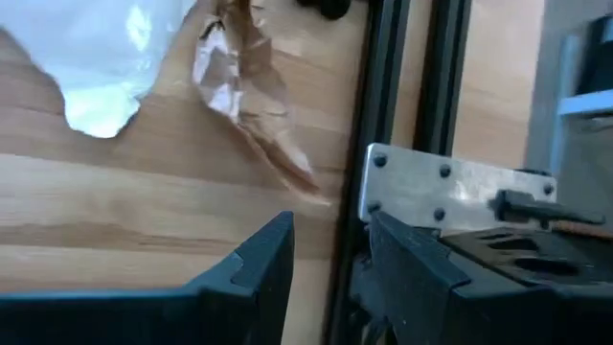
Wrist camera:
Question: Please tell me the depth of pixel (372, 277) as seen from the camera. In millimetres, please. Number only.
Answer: 161

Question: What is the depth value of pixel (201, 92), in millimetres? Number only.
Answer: 179

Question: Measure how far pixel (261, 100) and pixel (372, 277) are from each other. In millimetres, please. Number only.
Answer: 122

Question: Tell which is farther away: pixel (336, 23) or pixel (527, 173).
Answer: pixel (527, 173)

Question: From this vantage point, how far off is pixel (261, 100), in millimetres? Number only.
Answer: 193

